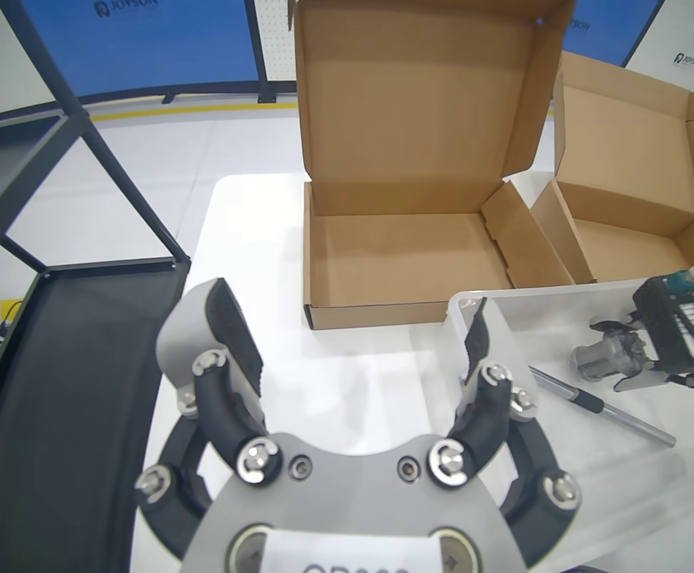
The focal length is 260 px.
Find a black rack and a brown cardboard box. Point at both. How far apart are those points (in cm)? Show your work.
Black rack: pixel (80, 376), depth ≈ 47.4 cm
Brown cardboard box: pixel (423, 102), depth ≈ 33.5 cm
Offset across the image ≈ 75.1 cm
Depth offset = 47.4 - 33.5 = 13.9 cm
Total distance = √(offset across the image² + depth offset²) = √(75.1² + 13.9²) = 76.4 cm
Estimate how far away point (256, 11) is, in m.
1.498
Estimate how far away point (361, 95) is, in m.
0.324
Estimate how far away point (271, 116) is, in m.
1.903
